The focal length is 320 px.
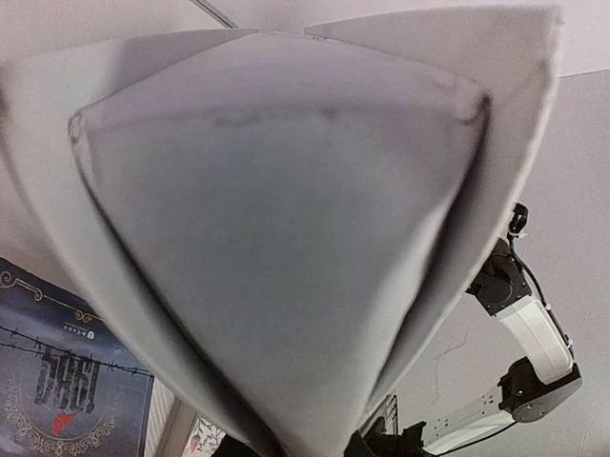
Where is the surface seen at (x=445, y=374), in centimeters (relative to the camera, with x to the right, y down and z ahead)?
(36.7, 37.6, 68.5)

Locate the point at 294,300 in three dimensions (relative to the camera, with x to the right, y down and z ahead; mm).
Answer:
(0, 15, 62)

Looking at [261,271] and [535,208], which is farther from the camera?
[535,208]

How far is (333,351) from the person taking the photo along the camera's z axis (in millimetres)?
61

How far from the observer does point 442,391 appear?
2.241 feet

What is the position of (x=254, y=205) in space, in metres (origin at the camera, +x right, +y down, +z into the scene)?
(-0.008, -0.003, 0.061)

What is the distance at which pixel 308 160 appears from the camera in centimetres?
6.0

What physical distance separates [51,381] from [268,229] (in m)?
0.197

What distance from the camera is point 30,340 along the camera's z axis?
0.458 feet

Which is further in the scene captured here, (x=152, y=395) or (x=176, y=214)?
(x=152, y=395)

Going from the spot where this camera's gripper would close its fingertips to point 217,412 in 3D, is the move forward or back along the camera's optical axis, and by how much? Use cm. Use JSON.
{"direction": "back", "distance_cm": 3.1}

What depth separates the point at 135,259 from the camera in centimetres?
6.1

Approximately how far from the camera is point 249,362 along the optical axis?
0.063m

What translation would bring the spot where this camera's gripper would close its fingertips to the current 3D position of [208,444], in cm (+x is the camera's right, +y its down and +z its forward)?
(-7.9, 14.5, 14.1)

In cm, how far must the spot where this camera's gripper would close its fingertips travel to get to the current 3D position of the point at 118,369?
17.3

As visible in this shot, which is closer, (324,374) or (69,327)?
(324,374)

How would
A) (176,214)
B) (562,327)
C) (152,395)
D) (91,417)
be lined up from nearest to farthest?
1. (176,214)
2. (91,417)
3. (152,395)
4. (562,327)

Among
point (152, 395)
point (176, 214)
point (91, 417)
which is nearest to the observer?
point (176, 214)

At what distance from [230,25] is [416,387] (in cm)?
88.0

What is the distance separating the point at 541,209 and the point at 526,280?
1.509 feet

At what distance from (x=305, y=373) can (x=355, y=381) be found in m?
0.011

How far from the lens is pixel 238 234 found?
0.061m

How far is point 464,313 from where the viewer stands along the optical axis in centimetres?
68.4

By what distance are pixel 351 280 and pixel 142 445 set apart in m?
0.243

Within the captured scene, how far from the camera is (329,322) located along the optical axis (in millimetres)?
61

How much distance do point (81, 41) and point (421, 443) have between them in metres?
0.774

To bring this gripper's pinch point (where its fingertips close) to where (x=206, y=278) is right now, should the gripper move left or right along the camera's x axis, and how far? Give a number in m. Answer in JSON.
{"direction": "left", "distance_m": 0.018}
